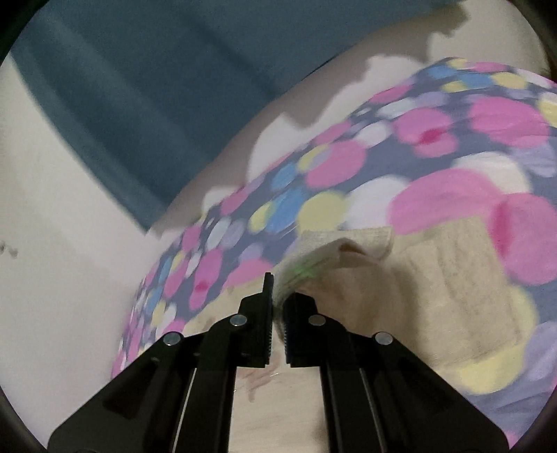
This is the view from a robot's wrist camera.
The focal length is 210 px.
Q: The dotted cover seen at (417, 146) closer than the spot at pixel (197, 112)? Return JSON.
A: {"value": true}
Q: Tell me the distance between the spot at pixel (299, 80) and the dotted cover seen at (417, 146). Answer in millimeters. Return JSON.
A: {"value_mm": 314}
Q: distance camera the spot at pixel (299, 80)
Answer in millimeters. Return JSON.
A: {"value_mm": 429}
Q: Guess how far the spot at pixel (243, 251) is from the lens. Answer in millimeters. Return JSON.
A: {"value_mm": 460}
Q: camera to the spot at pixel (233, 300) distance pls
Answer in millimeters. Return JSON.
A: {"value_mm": 379}
